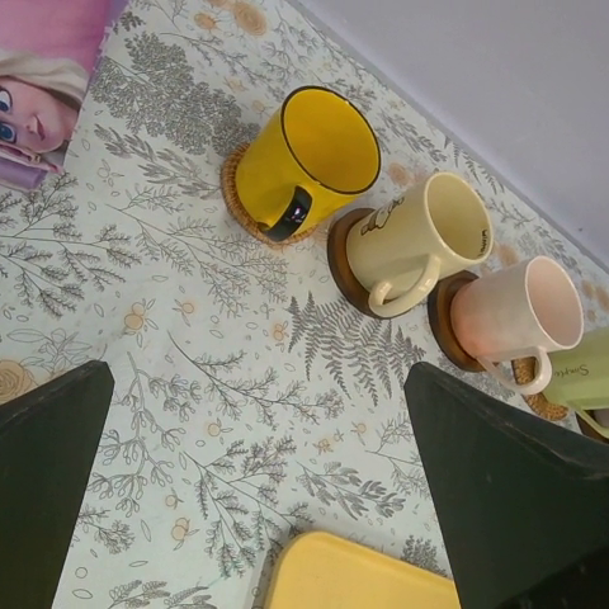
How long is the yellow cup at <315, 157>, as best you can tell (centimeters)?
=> Approximately 11.4 centimeters.
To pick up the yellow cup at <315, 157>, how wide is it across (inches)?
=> About 3.1 inches.
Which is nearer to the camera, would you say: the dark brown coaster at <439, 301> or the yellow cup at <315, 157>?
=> the yellow cup
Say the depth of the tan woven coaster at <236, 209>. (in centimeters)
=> Maybe 40.3 centimeters.
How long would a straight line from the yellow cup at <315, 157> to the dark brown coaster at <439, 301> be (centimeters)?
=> 19.1 centimeters
